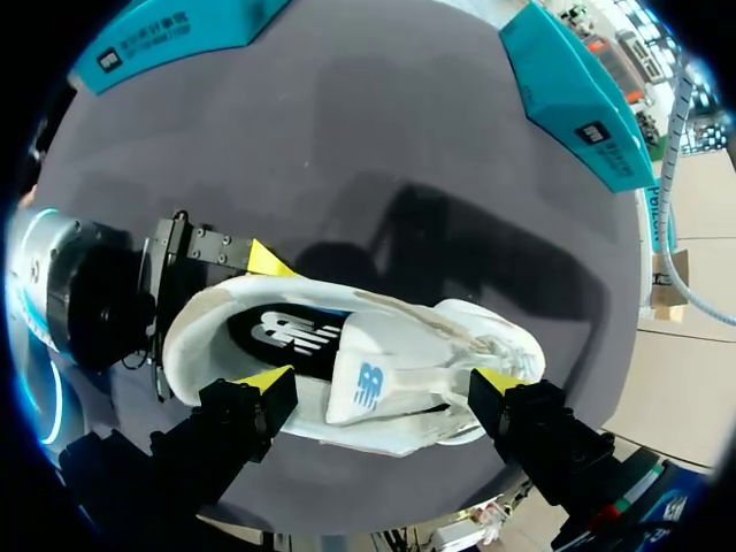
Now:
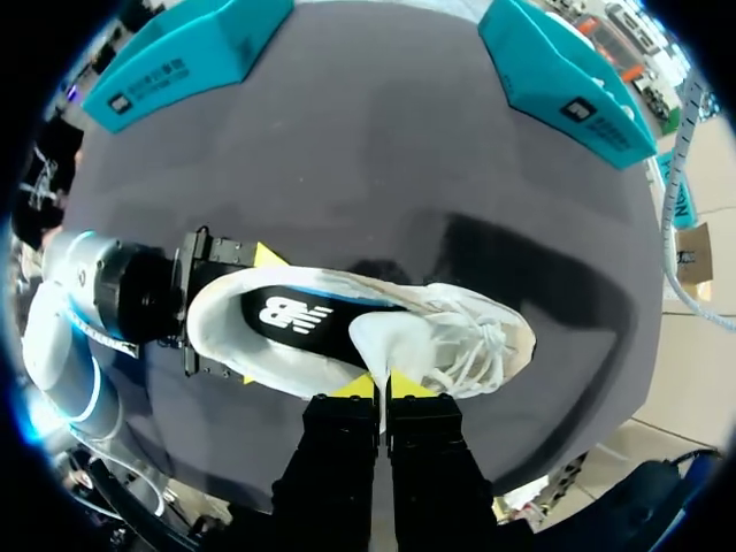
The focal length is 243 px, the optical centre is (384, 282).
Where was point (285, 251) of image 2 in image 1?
[279, 245]
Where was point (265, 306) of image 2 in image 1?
[259, 321]
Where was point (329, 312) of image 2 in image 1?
[340, 332]
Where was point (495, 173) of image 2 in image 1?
[510, 184]
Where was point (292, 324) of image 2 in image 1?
[293, 344]
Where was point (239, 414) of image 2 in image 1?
hidden
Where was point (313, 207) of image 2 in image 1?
[318, 198]
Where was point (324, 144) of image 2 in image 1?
[337, 125]
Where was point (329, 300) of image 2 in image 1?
[341, 319]
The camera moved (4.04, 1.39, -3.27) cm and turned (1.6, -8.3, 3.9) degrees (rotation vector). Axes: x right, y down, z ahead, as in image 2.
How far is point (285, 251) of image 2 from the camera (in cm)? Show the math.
In image 1: (279, 245)
Lens distortion: too large to triangulate
Depth: about 22.5 cm
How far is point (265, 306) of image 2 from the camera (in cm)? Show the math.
In image 1: (259, 321)
Lens distortion: too large to triangulate
Depth: about 18.3 cm
